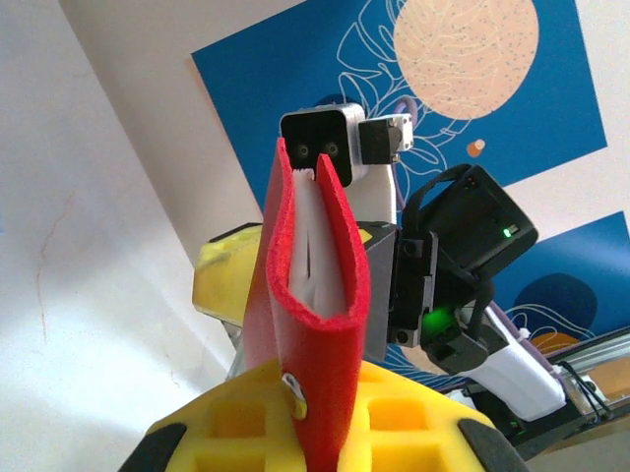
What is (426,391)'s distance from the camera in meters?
0.072

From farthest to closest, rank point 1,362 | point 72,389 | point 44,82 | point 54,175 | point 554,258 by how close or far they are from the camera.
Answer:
point 554,258 → point 44,82 → point 54,175 → point 72,389 → point 1,362

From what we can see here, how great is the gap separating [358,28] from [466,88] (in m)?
0.209

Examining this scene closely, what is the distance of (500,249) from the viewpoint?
0.251 m

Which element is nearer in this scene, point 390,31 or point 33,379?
point 33,379

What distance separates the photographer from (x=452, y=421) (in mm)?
62

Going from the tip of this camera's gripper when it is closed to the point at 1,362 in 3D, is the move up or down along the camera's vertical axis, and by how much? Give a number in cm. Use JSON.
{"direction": "down", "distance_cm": 5.9}

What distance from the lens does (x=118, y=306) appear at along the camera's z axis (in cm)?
42.9

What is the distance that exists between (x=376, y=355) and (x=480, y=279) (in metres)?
0.144

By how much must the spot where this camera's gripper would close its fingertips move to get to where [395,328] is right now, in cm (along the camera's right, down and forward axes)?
(4.1, 1.5, 11.3)

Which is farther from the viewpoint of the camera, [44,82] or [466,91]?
[466,91]

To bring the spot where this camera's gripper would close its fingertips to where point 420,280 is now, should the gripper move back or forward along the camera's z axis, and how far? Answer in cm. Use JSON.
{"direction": "forward", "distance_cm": 10.8}

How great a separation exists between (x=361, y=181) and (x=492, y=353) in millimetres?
204

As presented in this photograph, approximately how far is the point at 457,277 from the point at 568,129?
1.915ft

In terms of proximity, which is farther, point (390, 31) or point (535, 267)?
point (535, 267)

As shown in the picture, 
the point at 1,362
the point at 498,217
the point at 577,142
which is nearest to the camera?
the point at 498,217

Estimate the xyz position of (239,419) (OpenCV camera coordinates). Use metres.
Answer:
(-0.014, 0.034, 0.070)

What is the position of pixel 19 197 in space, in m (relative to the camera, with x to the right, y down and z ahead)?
(-0.274, -0.035, 0.354)

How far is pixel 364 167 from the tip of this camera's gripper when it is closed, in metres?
0.143

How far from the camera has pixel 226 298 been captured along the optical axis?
163 mm

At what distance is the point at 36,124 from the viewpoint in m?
0.412

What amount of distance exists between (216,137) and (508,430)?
60.9 centimetres

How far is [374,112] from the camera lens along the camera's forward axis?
670 mm

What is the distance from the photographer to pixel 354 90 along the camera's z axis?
0.662 m

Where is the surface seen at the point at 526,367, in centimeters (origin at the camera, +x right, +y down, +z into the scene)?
(20.1, 12.6, 36.7)

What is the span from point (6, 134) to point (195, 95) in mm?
339

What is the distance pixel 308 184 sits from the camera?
0.278ft
